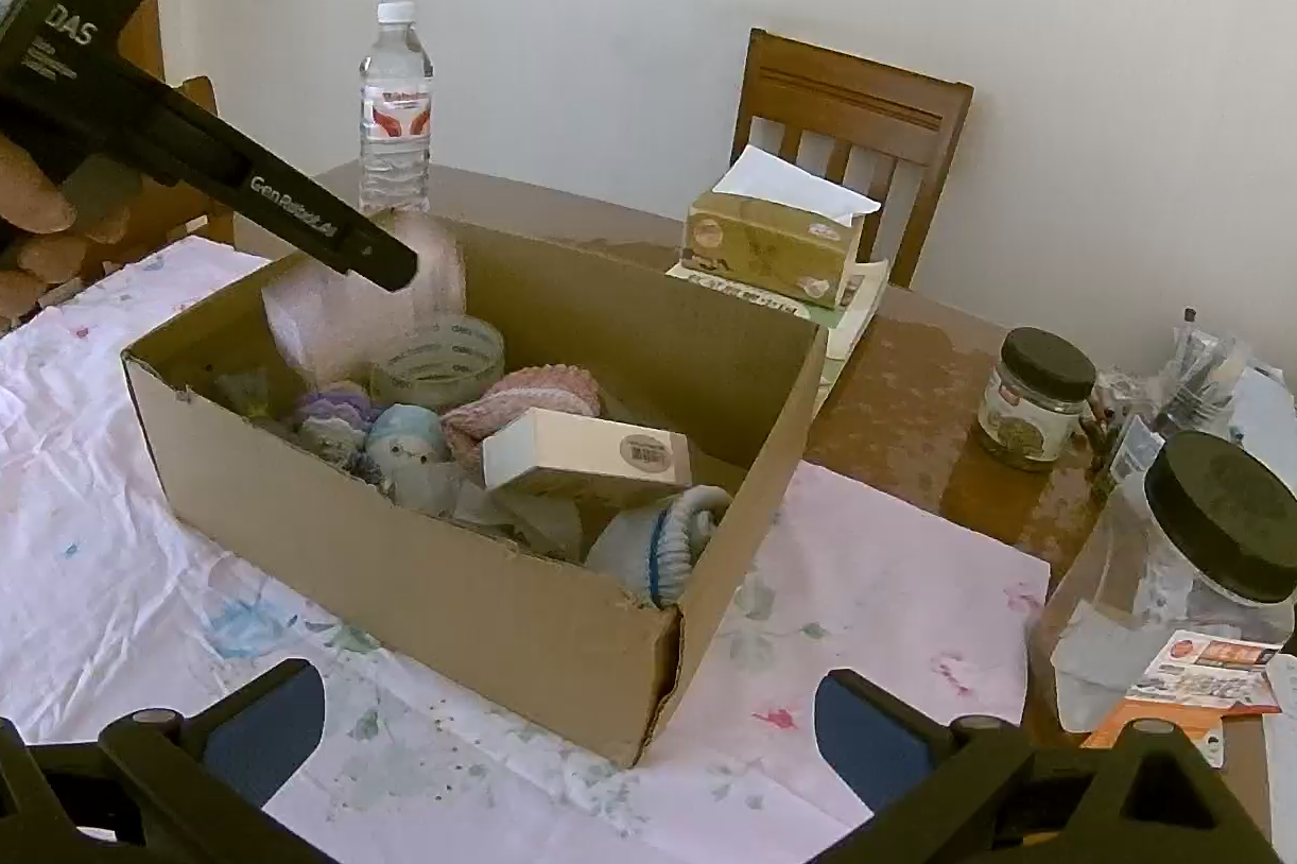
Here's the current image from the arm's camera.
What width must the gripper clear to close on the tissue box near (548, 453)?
It measures about 3.4 centimetres.

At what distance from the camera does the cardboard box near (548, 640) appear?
Around 27.7 centimetres.

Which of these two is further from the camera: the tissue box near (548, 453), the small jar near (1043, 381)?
The small jar is the farther one.

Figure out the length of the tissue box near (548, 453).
Maybe 8.8 centimetres.

